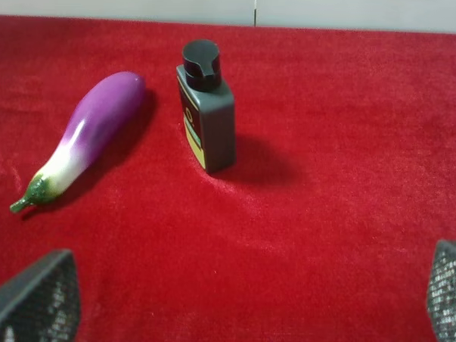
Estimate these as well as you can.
- How much left-right adjustment before the fingers are lined up with the eggplant at (82,134)?
- Left by 15.1 centimetres.
- How much left-right adjustment before the fingers are lined up with the pump bottle at (208,118)?
- Left by 2.6 centimetres.
- How much left-right adjustment before the fingers are lined up with the red cloth at (335,229)?
- Right by 8.7 centimetres.
